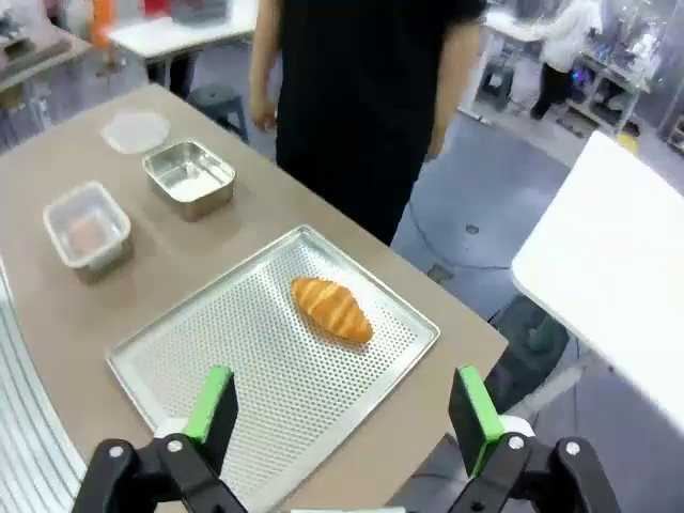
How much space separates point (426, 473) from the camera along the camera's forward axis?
122.3 cm

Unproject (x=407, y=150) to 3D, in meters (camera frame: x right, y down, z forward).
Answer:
(0.137, -0.243, 0.788)

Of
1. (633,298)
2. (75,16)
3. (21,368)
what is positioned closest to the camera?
(21,368)

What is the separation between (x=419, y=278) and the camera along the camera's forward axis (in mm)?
655

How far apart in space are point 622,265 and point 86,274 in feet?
3.726

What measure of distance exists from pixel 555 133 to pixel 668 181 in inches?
78.47

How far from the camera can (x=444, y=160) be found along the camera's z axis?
2.555m

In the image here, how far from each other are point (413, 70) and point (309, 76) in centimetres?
21.4

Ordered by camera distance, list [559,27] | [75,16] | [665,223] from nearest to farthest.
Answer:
[665,223], [559,27], [75,16]

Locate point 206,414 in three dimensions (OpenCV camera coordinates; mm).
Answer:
(-41, 45, 105)

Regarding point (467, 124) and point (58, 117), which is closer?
point (58, 117)

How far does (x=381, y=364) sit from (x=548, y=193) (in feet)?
8.490

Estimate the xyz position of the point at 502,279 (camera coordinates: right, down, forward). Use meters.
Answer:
(0.835, 0.076, 1.906)

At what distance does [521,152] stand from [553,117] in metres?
1.301

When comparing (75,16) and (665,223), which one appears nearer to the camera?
(665,223)

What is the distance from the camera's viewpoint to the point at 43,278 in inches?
20.84

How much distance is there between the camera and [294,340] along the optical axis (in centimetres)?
54.5

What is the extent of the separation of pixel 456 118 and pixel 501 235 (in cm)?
143.6

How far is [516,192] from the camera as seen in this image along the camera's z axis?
2465 millimetres

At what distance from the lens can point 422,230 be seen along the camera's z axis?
2.047 metres

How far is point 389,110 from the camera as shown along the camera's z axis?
707mm

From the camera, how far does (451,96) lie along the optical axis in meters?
0.704

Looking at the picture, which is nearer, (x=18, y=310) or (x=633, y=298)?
(x=18, y=310)
